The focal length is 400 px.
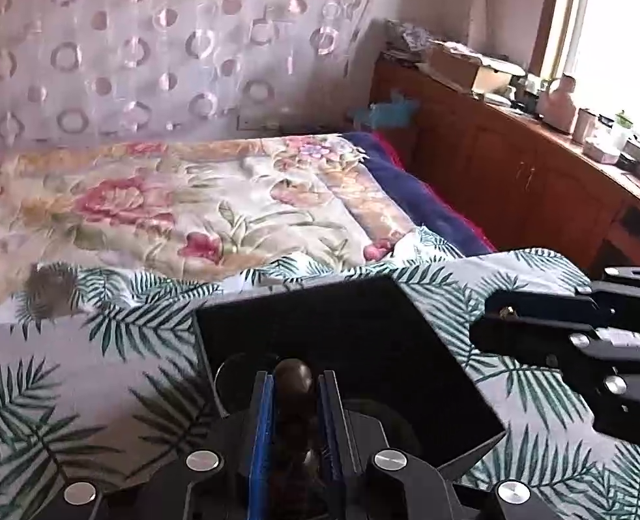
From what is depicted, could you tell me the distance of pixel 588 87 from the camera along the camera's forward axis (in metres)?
1.302

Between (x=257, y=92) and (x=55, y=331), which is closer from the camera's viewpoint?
(x=55, y=331)

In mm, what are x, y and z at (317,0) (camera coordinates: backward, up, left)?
(-1715, 1308, -5)

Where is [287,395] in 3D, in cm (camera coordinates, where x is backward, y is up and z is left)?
(-12.1, -4.3, 1.0)

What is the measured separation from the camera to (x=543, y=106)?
1.466 metres

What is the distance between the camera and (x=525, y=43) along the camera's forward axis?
5.275 ft

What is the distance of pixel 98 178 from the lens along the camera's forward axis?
40.13 inches

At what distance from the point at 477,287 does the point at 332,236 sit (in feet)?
1.905

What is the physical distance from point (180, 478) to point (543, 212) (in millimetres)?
1541

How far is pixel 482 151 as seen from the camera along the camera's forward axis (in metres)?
1.548

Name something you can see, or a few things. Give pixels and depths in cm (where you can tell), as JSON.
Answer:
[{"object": "brown wooden bead bracelet", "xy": [294, 427]}, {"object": "wooden cabinet", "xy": [525, 174], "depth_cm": 137.6}]

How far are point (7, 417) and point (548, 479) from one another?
0.355m

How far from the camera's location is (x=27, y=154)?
100.7 cm

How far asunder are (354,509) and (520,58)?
7.161 ft

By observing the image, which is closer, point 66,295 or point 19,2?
point 66,295

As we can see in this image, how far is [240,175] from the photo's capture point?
3.713 ft

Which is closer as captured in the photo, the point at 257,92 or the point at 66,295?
the point at 66,295

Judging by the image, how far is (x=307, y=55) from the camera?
6.172 ft
